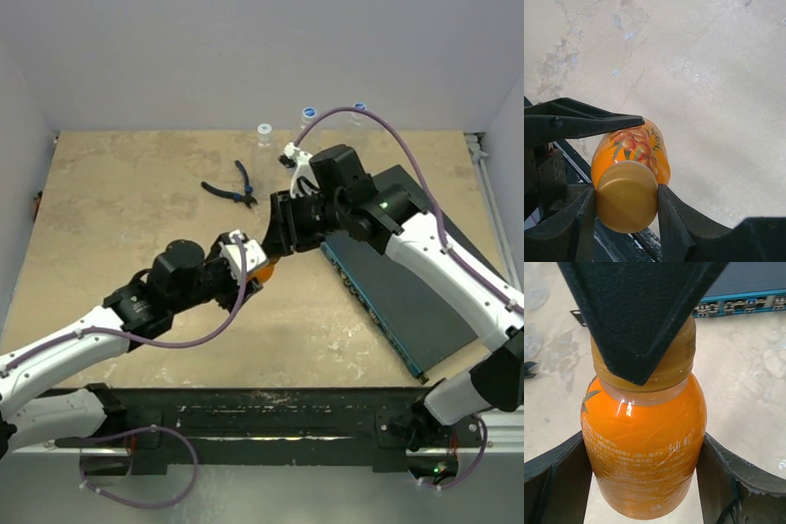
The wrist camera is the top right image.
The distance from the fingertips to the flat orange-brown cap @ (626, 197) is 0.4 in.
